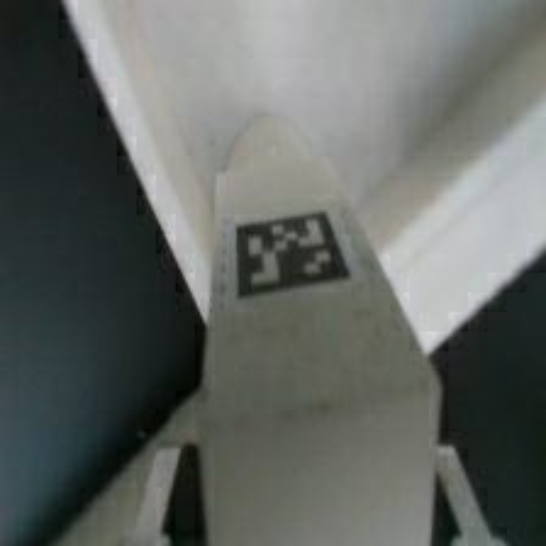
### Quick one: the surface at column 108, row 213 or the surface at column 466, row 171, which is farther out from the camera?
a: the surface at column 108, row 213 b: the surface at column 466, row 171
a

### Quick one: the surface at column 498, row 379 or the surface at column 405, row 181, which is farther out from the camera?
a: the surface at column 405, row 181 b: the surface at column 498, row 379
b

### Quick one: the surface at column 442, row 215 or the surface at column 42, row 371, which is farther out from the camera?
a: the surface at column 42, row 371 b: the surface at column 442, row 215
a

### How far is the surface at column 37, row 361 from me, looking through this camera?
a: 14.6 cm b: 118.0 cm c: 29.3 cm d: 58.8 cm
a

